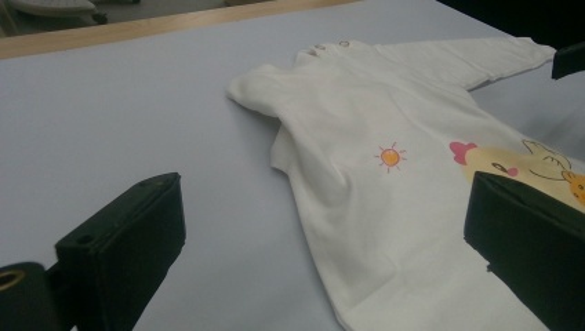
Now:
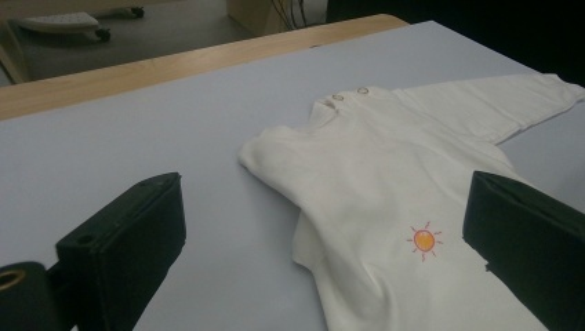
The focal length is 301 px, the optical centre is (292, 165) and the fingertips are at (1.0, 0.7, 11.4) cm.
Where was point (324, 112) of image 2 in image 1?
[307, 59]
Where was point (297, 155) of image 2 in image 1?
[277, 82]
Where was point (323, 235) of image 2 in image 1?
[297, 139]
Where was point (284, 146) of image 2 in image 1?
[267, 77]
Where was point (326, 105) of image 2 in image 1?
[309, 54]
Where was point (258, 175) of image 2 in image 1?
[243, 103]
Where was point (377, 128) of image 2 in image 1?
[355, 72]
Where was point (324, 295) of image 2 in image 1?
[296, 190]
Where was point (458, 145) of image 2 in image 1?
[429, 87]
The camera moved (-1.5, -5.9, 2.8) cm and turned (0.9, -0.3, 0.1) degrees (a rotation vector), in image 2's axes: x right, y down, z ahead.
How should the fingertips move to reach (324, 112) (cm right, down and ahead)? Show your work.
In image 1: (307, 59)
Lens distortion: small
Corrected for the turn = (307, 59) rotated by (-0.9, 0.3, -0.1) degrees = (308, 64)
Disparity in y = 64 - 112 = -48 px
Pixels from centre = 64 - 165 = -101 px
Depth = (focal length · move down - pixels from centre · move ahead) / disparity = (301 · (-5.9) - (-101) · 2.8) / (-48) = (-1775.9 - (-282.8)) / (-48) = -1493.1 / (-48) = 31.1 cm
Right of the camera = (x - centre x) · depth / focal length = (324 - 292) · 31.1 / 301 = 3.3 cm
Down from the camera = (y - centre y) · depth / focal length = (112 - 165) · 31.1 / 301 = -5.5 cm
From the fingertips = (right, down, depth) - fingertips = (3.3, -5.5, 31.1) - (1.0, 0.7, 11.4) = (2.3, -6.2, 19.7) cm
Between the fingers? no
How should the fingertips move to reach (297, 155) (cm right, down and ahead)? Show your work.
In image 1: (277, 82)
Lens distortion: small
Corrected for the turn = (277, 82) rotated by (-0.9, 0.3, -0.1) degrees = (278, 87)
Disparity in y = 87 - 155 = -68 px
Pixels from centre = 87 - 165 = -78 px
Depth = (focal length · move down - pixels from centre · move ahead) / disparity = (301 · (-5.9) - (-78) · 2.8) / (-68) = (-1775.9 - (-218.4)) / (-68) = -1557.5 / (-68) = 22.9 cm
Right of the camera = (x - centre x) · depth / focal length = (297 - 292) · 22.9 / 301 = 0.4 cm
Down from the camera = (y - centre y) · depth / focal length = (155 - 165) · 22.9 / 301 = -0.8 cm
From the fingertips = (right, down, depth) - fingertips = (0.4, -0.8, 22.9) - (1.0, 0.7, 11.4) = (-0.6, -1.5, 11.5) cm
Between the fingers? no
